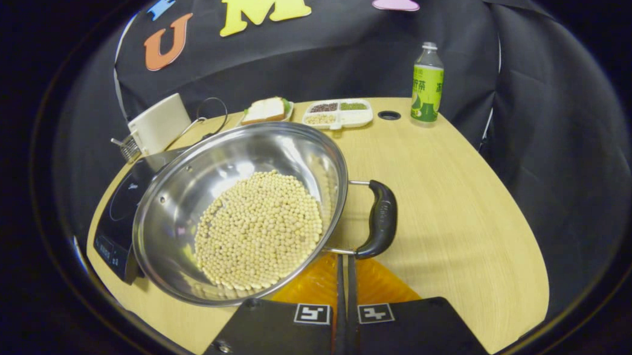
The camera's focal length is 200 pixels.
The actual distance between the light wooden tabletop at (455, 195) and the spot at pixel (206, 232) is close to 33.2 cm.
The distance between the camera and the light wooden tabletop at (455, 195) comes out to 20.5 cm.
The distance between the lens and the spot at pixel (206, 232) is 21.8 cm.
